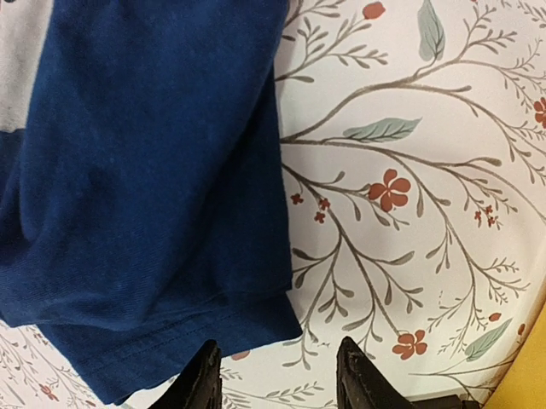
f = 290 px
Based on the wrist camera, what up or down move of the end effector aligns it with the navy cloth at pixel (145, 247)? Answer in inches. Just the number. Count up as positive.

+1.3

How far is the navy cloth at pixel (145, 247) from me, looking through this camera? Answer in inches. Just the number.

3.6

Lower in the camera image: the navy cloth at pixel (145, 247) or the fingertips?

the fingertips

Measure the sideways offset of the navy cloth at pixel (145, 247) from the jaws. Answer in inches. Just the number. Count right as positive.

-1.8

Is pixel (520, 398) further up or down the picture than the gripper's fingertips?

down

